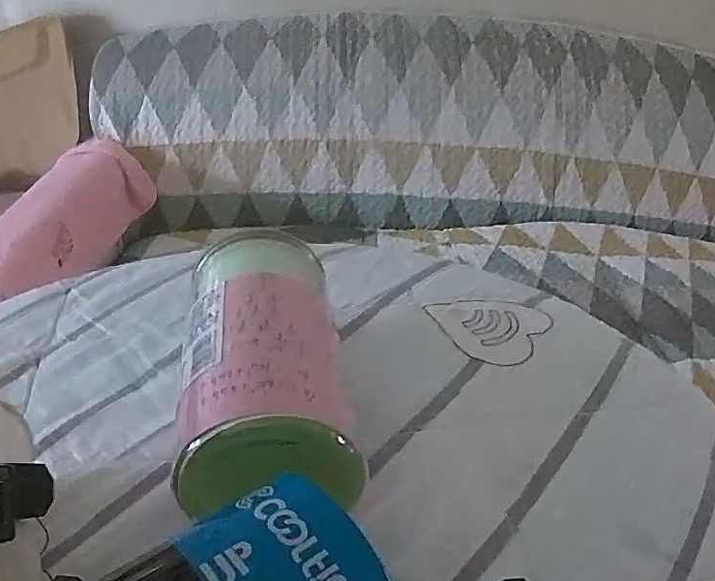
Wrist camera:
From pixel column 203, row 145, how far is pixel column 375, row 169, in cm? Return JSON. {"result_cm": 35.6}
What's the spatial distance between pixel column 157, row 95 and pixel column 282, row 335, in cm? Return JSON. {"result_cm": 112.6}
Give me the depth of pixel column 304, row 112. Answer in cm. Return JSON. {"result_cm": 119.0}
